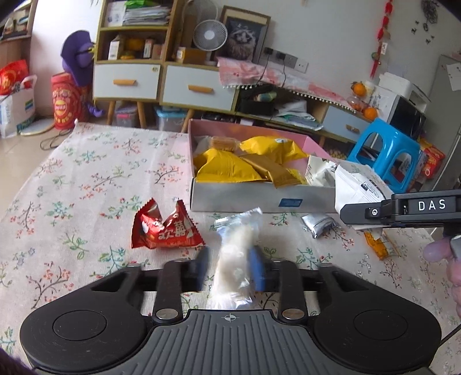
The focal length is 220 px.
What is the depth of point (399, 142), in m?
0.855
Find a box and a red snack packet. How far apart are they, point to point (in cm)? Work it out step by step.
Box: at (170, 119), depth ≈ 108.9 cm
Red snack packet: at (178, 231), depth ≈ 18.8 cm
Difference in the image plane ≈ 54.7 cm
Depth difference = 108.9 − 18.8 = 90.1 cm
Total distance = √(difference in the image plane² + depth difference²) = √(54.7² + 90.1²) = 105.4 cm
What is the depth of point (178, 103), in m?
1.007
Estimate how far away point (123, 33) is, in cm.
78.8
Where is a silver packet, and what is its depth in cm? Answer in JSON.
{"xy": [316, 223], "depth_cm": 25.6}
